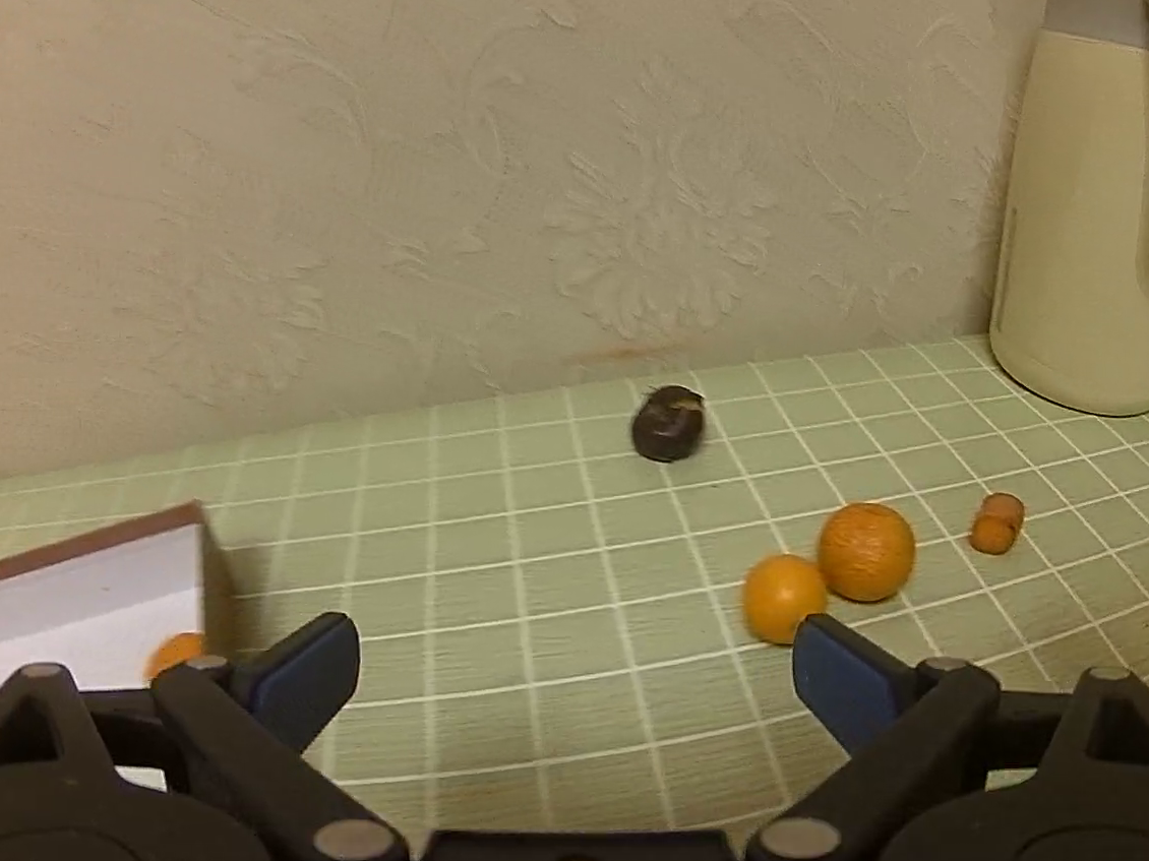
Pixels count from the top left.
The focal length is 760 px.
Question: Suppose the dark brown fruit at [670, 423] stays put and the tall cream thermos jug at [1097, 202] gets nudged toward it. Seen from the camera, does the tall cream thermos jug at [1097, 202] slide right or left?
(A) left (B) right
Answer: (A) left

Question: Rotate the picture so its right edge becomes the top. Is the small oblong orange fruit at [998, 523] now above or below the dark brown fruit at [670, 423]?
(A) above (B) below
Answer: (A) above

